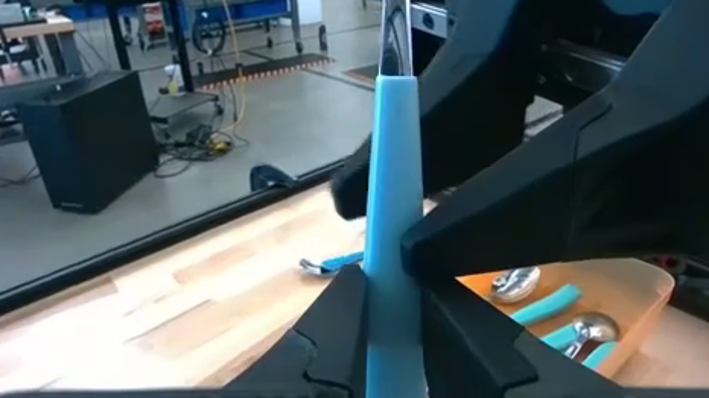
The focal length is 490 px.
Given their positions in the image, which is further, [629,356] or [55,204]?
[55,204]

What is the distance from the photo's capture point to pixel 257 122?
3.564 meters

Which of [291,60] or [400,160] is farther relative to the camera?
[291,60]

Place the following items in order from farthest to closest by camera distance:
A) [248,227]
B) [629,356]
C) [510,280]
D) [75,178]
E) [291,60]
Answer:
[291,60] → [75,178] → [248,227] → [510,280] → [629,356]

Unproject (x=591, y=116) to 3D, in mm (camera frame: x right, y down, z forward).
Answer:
(48, -17, 101)

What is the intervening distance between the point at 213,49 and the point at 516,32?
4239mm

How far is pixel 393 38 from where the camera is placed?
0.096 meters

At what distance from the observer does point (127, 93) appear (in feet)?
8.500

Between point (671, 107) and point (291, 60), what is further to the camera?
point (291, 60)

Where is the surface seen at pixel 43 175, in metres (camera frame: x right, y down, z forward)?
(-1.515, -0.115, 2.365)

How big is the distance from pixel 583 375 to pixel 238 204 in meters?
0.636

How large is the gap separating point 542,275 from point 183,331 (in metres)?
0.368

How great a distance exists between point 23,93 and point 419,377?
284.4 cm

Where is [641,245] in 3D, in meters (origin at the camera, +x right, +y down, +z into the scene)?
(0.067, 0.011, 0.115)

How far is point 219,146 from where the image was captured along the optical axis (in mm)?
3106

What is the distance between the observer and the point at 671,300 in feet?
1.597

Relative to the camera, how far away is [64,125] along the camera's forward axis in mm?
2179

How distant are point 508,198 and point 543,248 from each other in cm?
1.8

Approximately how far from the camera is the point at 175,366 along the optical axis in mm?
437

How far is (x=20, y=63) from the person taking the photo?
2927 mm

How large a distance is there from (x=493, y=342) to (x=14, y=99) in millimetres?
2867

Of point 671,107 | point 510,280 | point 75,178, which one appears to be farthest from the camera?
point 75,178

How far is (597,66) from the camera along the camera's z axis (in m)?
0.129
